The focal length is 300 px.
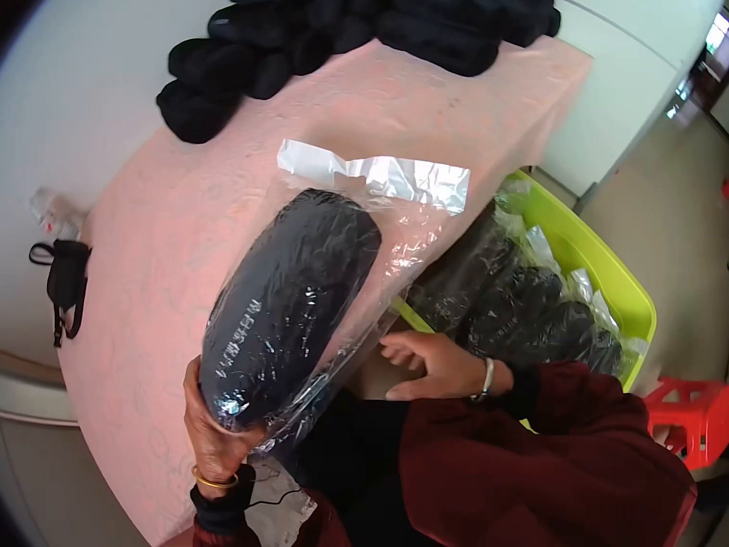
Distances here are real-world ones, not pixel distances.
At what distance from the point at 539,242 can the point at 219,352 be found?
774 millimetres

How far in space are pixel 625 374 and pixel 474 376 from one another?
1.995ft

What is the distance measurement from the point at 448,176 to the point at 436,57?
1.405 ft

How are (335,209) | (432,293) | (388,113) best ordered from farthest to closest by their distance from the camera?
1. (432,293)
2. (388,113)
3. (335,209)

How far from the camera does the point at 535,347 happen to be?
1.983 feet

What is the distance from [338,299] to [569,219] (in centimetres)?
77.4

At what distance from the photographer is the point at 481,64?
1.608 ft

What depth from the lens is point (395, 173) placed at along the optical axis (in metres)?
0.329

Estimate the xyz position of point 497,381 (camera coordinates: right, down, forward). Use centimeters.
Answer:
(14.9, 12.2, 29.4)

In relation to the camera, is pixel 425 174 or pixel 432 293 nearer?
pixel 425 174

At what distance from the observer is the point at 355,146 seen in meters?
0.475

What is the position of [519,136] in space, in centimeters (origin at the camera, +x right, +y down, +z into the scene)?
(28.9, -26.9, 46.7)

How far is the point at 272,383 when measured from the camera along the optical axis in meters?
0.264

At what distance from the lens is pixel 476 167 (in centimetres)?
46.1

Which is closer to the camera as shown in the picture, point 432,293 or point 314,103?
point 314,103

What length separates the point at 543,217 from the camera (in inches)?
29.12

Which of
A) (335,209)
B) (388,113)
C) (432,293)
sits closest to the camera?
(335,209)

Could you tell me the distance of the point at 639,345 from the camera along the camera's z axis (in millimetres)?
528

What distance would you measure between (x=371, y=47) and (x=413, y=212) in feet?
1.816

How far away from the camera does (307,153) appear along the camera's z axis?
38.3 centimetres

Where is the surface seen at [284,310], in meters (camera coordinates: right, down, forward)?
(-0.075, 0.034, 0.268)

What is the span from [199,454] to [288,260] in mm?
248
